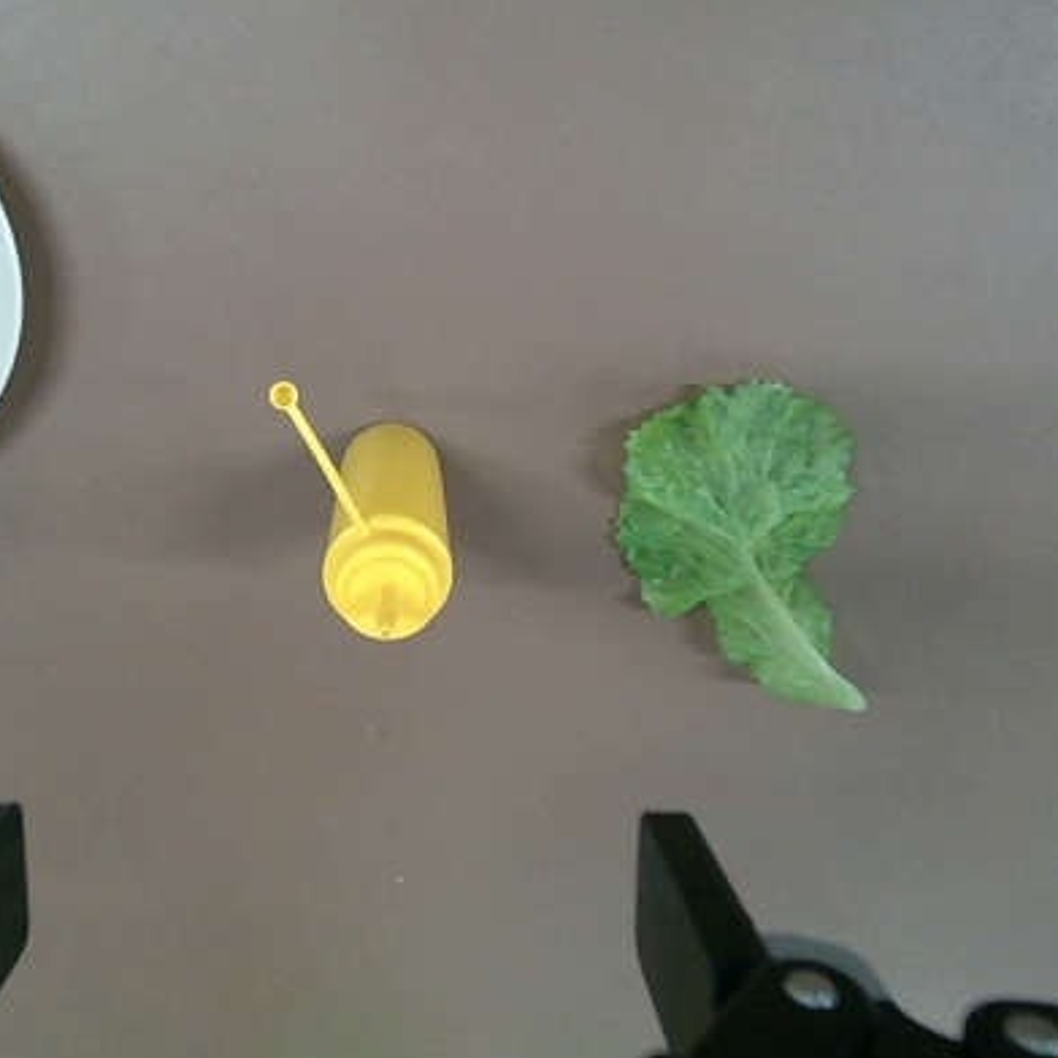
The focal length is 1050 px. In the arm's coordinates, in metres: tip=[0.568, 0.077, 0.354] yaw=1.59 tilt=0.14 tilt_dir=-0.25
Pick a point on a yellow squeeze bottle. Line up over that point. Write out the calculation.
Yellow squeeze bottle: at (388, 550)
Where the gripper would land: (407, 394)
Gap right in the image ≈ -0.003 m
Gap up in the image ≈ -0.028 m
Image right, in the arm's axes = (cos(yaw), sin(yaw)) = (cos(1.59), sin(1.59)) = (-0.019, 1.000)
Image up, in the arm's axes = (-sin(yaw), cos(yaw)) = (-1.000, -0.019)
Move = gap right · image right + gap up · image up = -0.003 · (-0.019, 1.000) + (-0.028) · (-1.000, -0.019) = (0.028, -0.002) m
Target = tip + move = (0.568, 0.077) + (0.028, -0.002) = (0.596, 0.075) m
Length of the move = √(0.028² + (-0.002)²) = 0.028 m
Lined up before moving (within 0.02 m)? 0.028 ≥ 0.02, so no
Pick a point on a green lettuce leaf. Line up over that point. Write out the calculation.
Green lettuce leaf: at (737, 474)
Where the gripper would land: (407, 394)
Gap right in the image ≈ 0.156 m
Gap up in the image ≈ -0.036 m
Image right, in the arm's axes = (cos(yaw), sin(yaw)) = (cos(1.59), sin(1.59)) = (-0.019, 1.000)
Image up, in the arm's axes = (-sin(yaw), cos(yaw)) = (-1.000, -0.019)
Move = gap right · image right + gap up · image up = 0.156 · (-0.019, 1.000) + (-0.036) · (-1.000, -0.019) = (0.033, 0.157) m
Target = tip + move = (0.568, 0.077) + (0.033, 0.157) = (0.601, 0.234) m
Length of the move = √(0.033² + 0.157²) = 0.160 m
Lined up before moving (within 0.02 m)? 0.160 ≥ 0.02, so no
